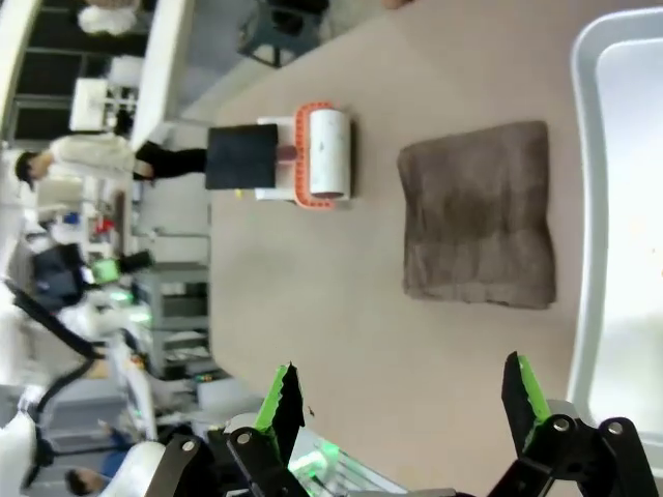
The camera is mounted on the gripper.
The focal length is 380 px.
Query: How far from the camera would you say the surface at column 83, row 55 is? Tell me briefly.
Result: 397.5 centimeters, roughly.
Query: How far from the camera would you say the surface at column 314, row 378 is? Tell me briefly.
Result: 52.5 centimeters, roughly.
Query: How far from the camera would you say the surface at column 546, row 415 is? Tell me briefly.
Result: 8.5 centimeters, roughly.
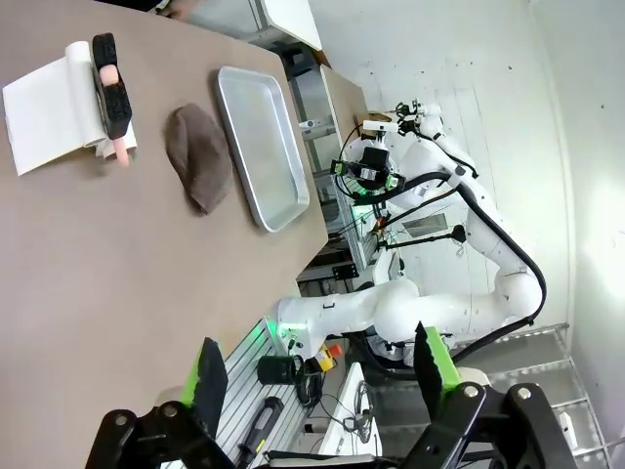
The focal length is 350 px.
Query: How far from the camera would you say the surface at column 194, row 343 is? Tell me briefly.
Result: 49.8 centimeters, roughly.
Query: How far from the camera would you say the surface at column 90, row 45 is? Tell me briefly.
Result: 34.9 centimeters, roughly.
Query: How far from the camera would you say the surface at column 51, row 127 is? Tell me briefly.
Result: 26.5 centimeters, roughly.
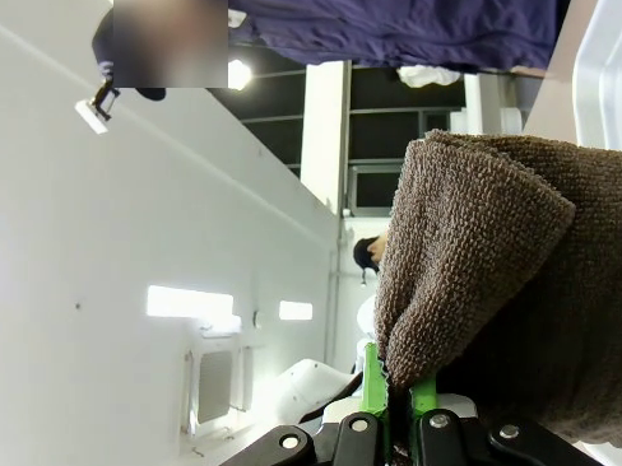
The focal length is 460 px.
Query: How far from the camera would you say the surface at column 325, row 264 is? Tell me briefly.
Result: 524.4 centimeters, roughly.
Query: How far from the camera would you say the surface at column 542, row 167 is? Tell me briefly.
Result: 10.8 centimeters, roughly.
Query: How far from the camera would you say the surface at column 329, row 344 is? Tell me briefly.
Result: 540.4 centimeters, roughly.
